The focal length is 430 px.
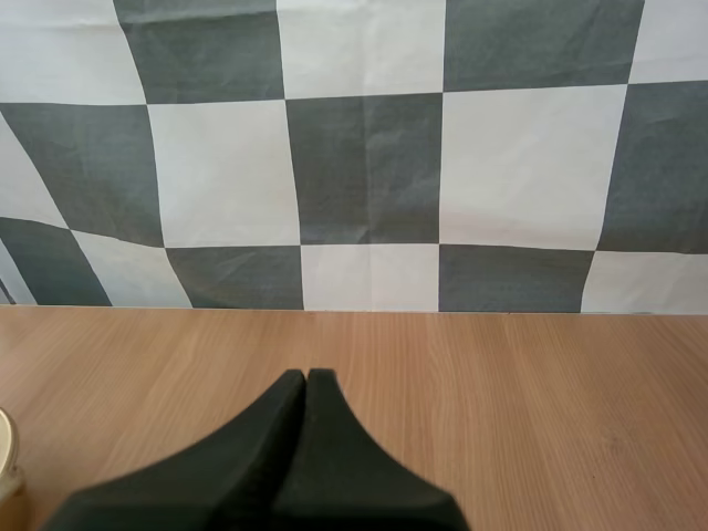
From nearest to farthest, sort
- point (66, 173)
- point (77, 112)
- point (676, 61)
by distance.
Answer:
point (676, 61), point (77, 112), point (66, 173)

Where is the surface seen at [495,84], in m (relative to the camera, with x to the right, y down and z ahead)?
(0.124, -0.167, 0.382)

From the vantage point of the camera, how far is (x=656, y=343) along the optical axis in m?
0.427

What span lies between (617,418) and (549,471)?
8.6cm

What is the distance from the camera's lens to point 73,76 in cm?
43.4

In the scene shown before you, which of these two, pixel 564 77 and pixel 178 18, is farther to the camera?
pixel 178 18

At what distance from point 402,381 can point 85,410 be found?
290 millimetres

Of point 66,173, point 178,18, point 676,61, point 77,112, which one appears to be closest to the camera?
point 676,61

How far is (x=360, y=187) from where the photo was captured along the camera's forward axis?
0.451 metres

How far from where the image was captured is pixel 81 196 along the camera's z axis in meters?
0.500

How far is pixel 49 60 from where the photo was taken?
429 mm

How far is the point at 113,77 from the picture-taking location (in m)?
0.432

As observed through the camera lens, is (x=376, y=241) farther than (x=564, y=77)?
Yes

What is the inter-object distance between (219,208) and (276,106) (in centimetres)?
13.1

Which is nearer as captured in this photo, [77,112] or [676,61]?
[676,61]

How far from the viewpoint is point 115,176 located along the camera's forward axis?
1.568 ft

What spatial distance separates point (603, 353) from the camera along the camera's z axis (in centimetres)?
41.9

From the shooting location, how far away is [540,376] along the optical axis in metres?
0.399

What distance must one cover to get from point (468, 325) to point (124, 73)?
44.2cm

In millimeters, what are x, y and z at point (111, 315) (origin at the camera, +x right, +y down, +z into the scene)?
(-285, 53, 495)

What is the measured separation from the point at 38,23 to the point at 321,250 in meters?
0.355

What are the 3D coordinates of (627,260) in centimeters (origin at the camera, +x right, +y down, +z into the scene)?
(27.6, -1.0, 43.3)

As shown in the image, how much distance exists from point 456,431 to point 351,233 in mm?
231
